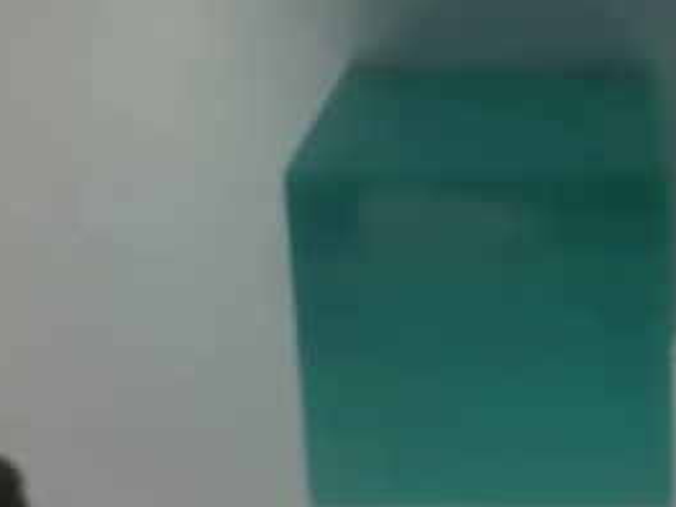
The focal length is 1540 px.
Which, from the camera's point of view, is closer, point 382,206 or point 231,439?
point 382,206

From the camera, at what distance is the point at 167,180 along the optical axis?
198mm

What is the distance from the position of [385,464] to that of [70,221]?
0.06 meters

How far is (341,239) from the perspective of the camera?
154 millimetres

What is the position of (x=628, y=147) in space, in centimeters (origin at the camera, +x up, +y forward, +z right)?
(1.1, 15.7, 3.0)

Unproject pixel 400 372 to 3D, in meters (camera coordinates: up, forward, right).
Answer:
(-0.012, 0.158, 0.006)

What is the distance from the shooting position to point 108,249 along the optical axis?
0.20 meters

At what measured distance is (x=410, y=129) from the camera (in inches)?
6.56

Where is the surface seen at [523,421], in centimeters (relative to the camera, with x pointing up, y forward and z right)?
(-1.7, 15.8, 1.9)

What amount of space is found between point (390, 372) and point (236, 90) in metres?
0.05

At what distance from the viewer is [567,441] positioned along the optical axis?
0.517ft

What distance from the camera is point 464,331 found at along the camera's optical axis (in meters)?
0.16

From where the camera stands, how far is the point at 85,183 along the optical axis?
0.655ft

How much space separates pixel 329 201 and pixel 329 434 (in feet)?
0.08

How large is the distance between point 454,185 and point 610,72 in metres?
0.04

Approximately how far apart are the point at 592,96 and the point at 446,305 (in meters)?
0.04

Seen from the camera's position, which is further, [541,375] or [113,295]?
[113,295]

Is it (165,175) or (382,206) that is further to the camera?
(165,175)

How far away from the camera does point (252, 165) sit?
195 mm

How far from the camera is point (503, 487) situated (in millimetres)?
161
